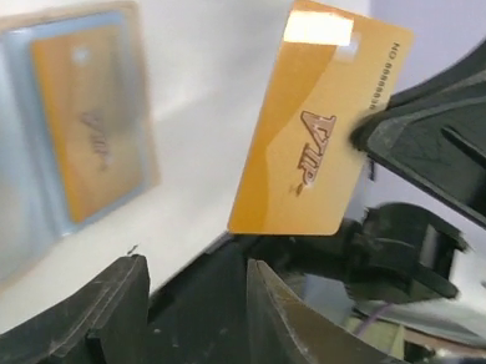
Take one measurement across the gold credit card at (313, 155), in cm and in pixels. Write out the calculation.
Actual size: about 8.3 cm
Endpoints: (290, 234), (354, 15)
Apparent size = sqrt((354 - 290)^2 + (234 - 15)^2) = 228 px
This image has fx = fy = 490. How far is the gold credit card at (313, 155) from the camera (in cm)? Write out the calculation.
Depth = focal length * actual size / apparent size = 490 * 8.3 / 228 = 17.8 cm
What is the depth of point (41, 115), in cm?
21.1
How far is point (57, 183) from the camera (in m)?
0.225
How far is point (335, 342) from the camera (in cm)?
8.2
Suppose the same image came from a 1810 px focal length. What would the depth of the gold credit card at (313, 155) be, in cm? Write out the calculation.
Depth = focal length * actual size / apparent size = 1810 * 8.3 / 228 = 65.9 cm
